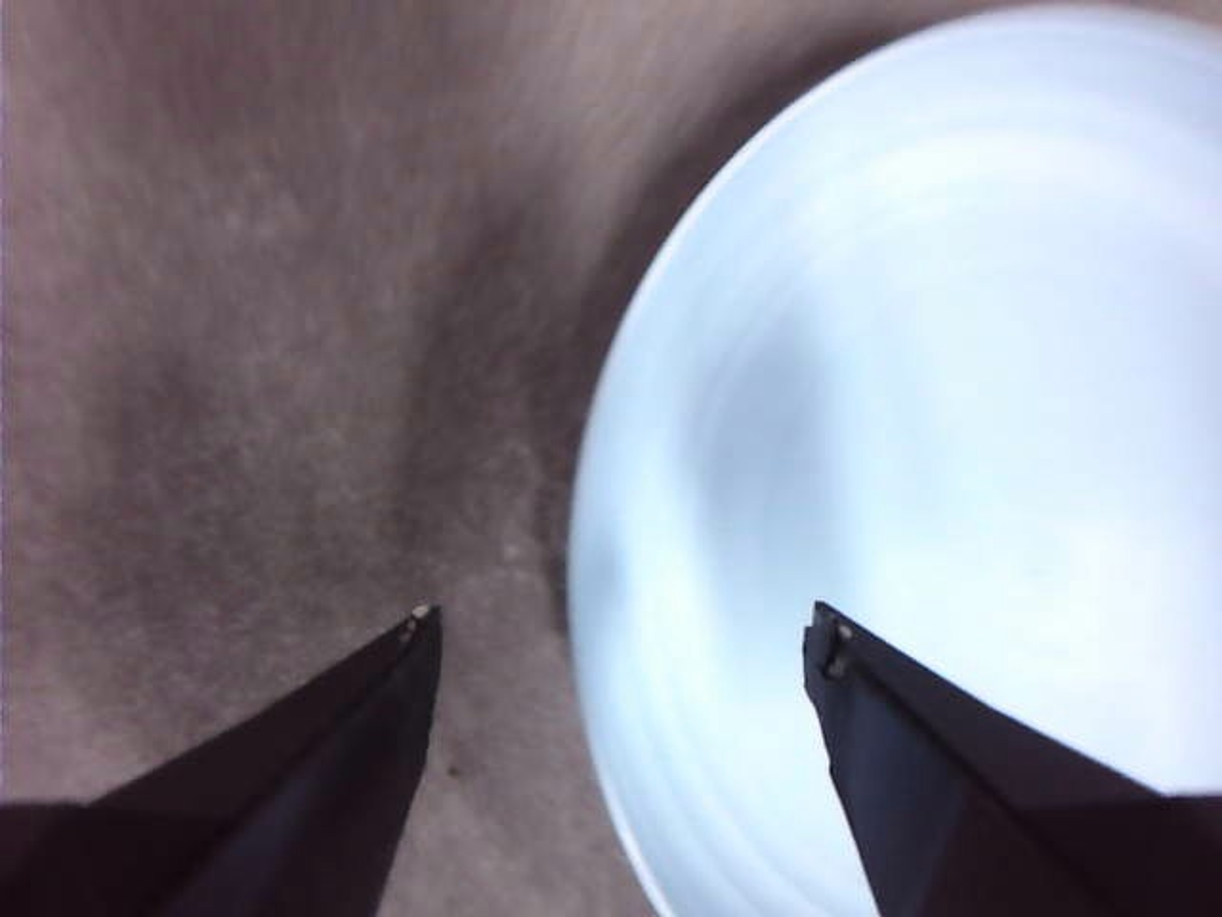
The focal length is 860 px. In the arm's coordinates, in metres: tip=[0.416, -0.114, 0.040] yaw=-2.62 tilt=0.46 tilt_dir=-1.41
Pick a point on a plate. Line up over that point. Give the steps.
Plate: pixel (909, 386)
Where the gripper would land: (614, 627)
Error right in the picture ≈ 0.061 m
Error up in the picture ≈ 0.044 m
Picture right, in the arm's axes = (cos(yaw), sin(yaw)) = (cos(-2.62), sin(-2.62)) = (-0.867, -0.498)
Picture up, in the arm's axes = (-sin(yaw), cos(yaw)) = (0.498, -0.867)
Move = error right * picture right + error up * picture up = 0.061 * (-0.867, -0.498) + 0.044 * (0.498, -0.867) = (-0.031, -0.069) m
Goal = tip + move = (0.416, -0.114) + (-0.031, -0.069) = (0.385, -0.183) m
Distance to move = sqrt((-0.031)^2 + (-0.069)^2) = 0.076 m
Lined up to begin with (within 0.02 m)? 0.076 >= 0.02, so no
